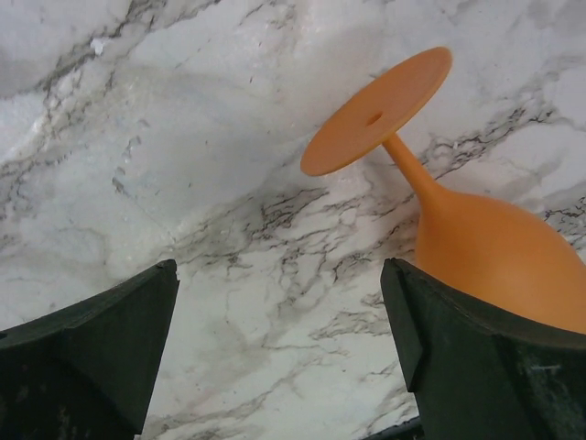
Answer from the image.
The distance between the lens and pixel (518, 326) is 3 inches.
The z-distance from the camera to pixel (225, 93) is 7 inches.
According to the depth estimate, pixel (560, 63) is 8 inches from the camera.
